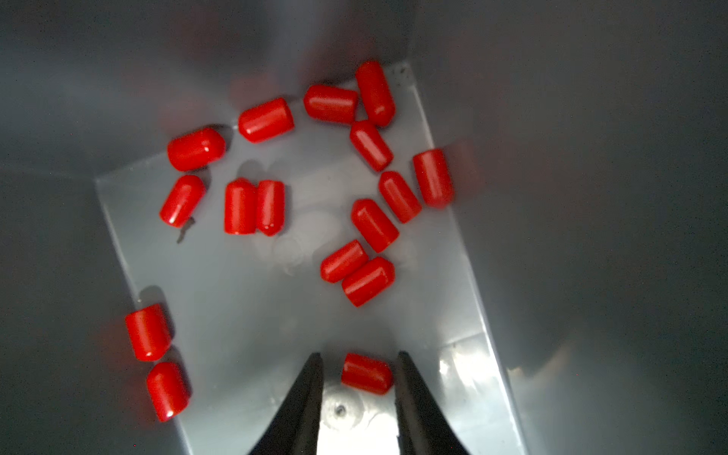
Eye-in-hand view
Moving straight along its axis, the tool tip reaches the level of the grey bin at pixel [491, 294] after 9 mm.
Measured in the wrist cam image, the grey bin's vertical distance from the end effector's aim line is 27 mm up.
Horizontally, the grey bin is offset from the gripper to the right.
